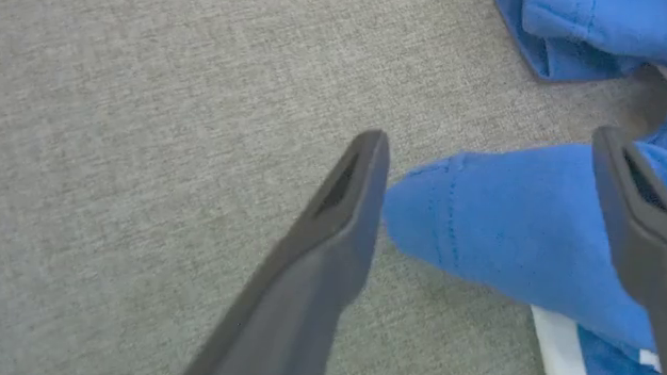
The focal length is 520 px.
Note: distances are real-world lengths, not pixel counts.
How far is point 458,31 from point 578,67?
4.2cm

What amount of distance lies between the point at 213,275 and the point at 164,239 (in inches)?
0.65

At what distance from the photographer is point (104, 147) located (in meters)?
0.16

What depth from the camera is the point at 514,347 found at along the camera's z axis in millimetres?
149

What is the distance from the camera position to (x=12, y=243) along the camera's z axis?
0.524ft

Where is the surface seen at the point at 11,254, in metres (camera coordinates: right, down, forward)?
(-0.081, 0.016, 0.159)

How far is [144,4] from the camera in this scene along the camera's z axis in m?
0.17

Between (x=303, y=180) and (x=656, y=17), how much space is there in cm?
11.3

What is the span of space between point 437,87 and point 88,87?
10.1 cm

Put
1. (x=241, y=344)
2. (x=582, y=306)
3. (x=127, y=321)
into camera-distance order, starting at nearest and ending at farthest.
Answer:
(x=241, y=344) → (x=582, y=306) → (x=127, y=321)

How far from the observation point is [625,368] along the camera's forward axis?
0.13 m

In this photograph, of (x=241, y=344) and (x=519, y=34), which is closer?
(x=241, y=344)

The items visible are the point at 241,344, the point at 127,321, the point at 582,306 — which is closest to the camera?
the point at 241,344

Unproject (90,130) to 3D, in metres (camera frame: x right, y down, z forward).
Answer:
(-0.066, -0.017, 0.164)

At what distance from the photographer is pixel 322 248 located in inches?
3.33

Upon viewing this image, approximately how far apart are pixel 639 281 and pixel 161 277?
12.2 centimetres

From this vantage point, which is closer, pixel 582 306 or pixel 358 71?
pixel 582 306

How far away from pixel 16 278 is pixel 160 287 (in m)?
0.04

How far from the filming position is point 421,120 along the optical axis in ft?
0.52

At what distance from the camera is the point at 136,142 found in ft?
0.53

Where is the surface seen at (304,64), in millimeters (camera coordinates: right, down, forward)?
(-9, -38, 164)

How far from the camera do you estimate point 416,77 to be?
0.16m

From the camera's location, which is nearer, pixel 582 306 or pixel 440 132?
pixel 582 306
